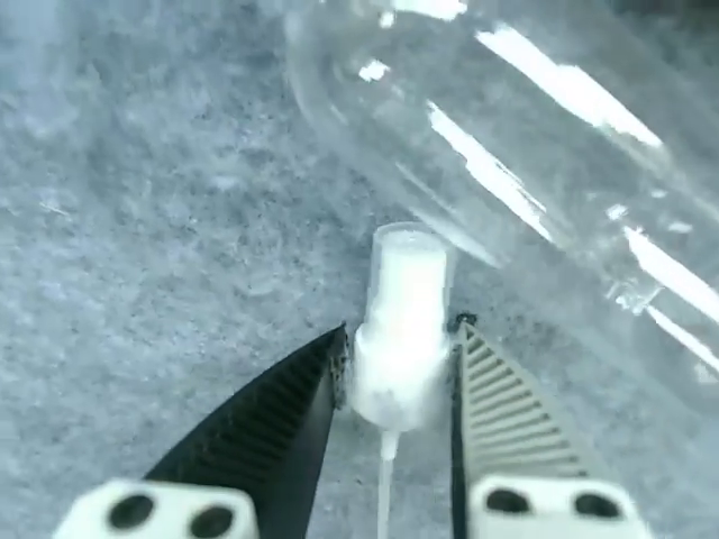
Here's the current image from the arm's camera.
1. Estimate the camera's range to the point at (x=153, y=366). Round it. Spell it out.
Five inches
2. between the point at (x=62, y=66) and the point at (x=26, y=361) which is further from camera
The point at (x=26, y=361)
3. How far away from the viewer does the point at (x=49, y=134) sit? Round it. Spell it out.
Four inches
4. How much distance lies between the point at (x=49, y=134) and the point at (x=267, y=94), point to point? Round it. Spell it out.
Two inches
5. So how far away from us is the point at (x=267, y=94) in this picture? Round it. Spell it out.
Four inches
6. distance camera the point at (x=200, y=177)
Round it. Spell it out.
Four inches
7. distance from the point at (x=26, y=361) to the point at (x=586, y=275)? Round it. Spell it out.
Six inches
